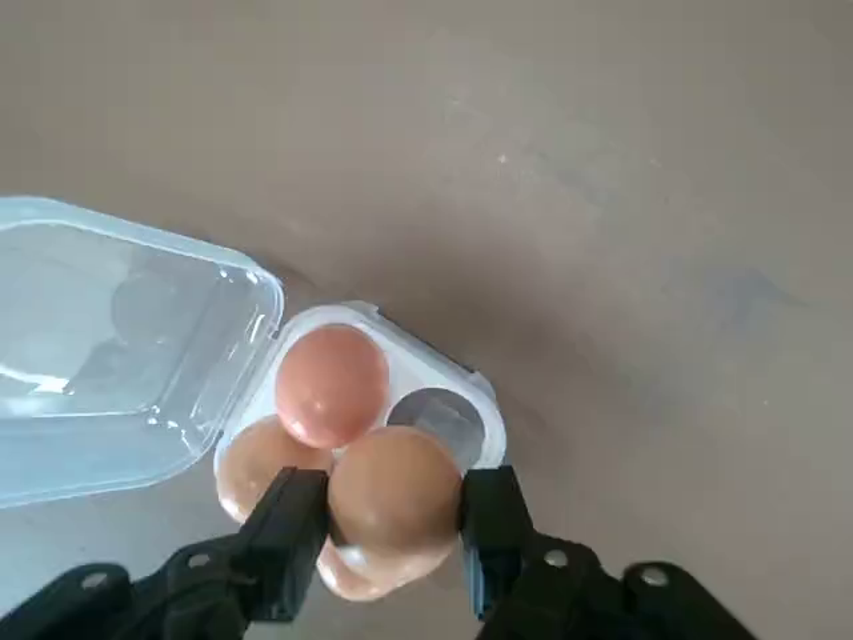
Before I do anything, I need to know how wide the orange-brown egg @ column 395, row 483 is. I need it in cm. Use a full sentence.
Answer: Width-wise, the orange-brown egg @ column 395, row 483 comes in at 3.1 centimeters.
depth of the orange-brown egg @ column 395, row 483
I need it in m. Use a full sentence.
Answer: The range from the camera to the orange-brown egg @ column 395, row 483 is 0.123 meters.
